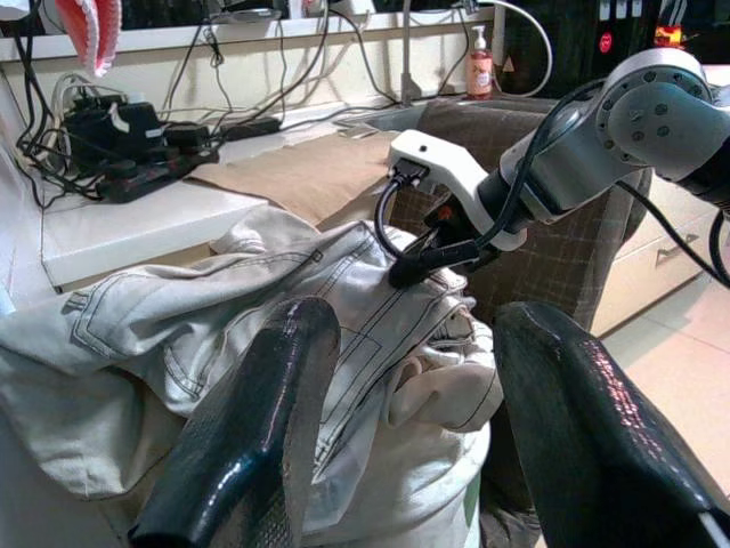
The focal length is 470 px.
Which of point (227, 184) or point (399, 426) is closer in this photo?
point (399, 426)

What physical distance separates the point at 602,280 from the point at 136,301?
1.521ft

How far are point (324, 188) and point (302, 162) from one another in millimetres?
128

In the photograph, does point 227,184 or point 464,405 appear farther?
point 227,184

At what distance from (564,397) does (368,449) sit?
11.09 inches

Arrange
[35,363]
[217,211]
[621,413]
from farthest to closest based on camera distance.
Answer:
[217,211], [35,363], [621,413]

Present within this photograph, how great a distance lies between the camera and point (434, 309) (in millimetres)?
388

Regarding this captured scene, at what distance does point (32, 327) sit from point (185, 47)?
2.530 ft

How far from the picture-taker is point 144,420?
1.203ft

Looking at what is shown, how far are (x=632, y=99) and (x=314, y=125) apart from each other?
85.6cm

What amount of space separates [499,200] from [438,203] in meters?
0.06

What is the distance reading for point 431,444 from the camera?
38.0cm

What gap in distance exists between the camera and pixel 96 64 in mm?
447

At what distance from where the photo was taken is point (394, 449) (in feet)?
1.17

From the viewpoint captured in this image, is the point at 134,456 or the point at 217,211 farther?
the point at 217,211

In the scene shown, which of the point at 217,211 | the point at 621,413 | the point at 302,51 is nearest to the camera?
the point at 621,413

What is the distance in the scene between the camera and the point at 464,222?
1.100 ft

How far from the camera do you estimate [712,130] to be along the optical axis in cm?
24.5

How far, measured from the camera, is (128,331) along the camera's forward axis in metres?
0.32

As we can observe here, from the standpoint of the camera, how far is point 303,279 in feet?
1.33

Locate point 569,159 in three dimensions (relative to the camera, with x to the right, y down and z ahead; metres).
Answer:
(0.124, -0.071, 0.284)

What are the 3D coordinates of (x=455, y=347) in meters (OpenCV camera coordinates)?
(0.083, 0.070, 0.445)

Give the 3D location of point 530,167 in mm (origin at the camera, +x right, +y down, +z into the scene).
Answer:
(104, -69, 296)
